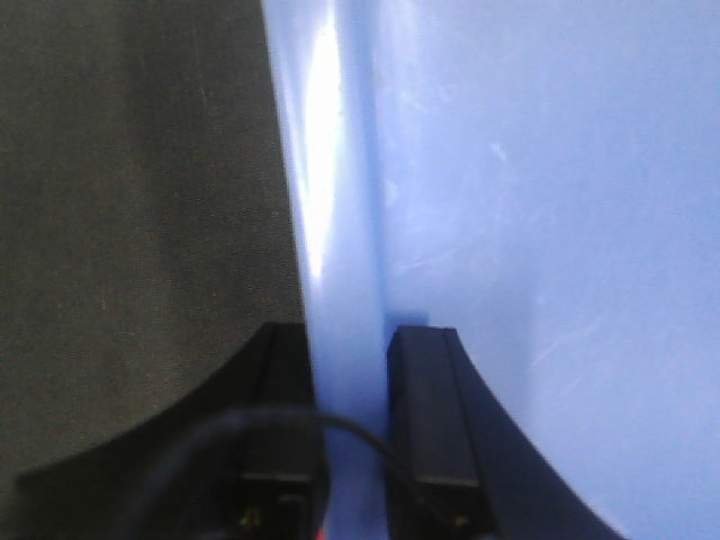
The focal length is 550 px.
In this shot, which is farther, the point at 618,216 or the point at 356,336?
the point at 618,216

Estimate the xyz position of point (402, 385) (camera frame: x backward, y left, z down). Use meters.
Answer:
(-0.093, -0.009, 0.023)

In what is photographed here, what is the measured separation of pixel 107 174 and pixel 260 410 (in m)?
0.271

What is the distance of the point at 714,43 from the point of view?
0.422 feet

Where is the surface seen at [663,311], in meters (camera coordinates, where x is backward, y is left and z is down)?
(-0.143, -0.081, 0.016)

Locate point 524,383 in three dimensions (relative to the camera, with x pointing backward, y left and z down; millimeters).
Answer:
(-144, -46, 35)

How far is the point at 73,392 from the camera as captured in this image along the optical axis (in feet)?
1.018

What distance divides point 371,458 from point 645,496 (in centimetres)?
10.3

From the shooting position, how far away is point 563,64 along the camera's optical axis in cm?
12.6

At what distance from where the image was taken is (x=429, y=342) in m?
0.106

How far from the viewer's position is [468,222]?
132 millimetres

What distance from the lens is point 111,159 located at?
0.316 meters

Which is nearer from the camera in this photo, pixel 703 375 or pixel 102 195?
pixel 703 375

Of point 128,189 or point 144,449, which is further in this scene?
point 128,189

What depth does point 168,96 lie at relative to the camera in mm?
312

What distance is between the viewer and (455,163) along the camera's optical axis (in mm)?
129

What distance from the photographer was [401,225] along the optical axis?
0.140 meters

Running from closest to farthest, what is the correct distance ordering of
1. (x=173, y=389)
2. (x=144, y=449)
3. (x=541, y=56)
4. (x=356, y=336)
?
(x=144, y=449)
(x=356, y=336)
(x=541, y=56)
(x=173, y=389)

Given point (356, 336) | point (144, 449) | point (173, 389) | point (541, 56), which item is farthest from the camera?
point (173, 389)

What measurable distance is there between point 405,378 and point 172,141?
0.842ft

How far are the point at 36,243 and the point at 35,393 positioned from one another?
83 millimetres

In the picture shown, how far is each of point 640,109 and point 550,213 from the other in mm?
31
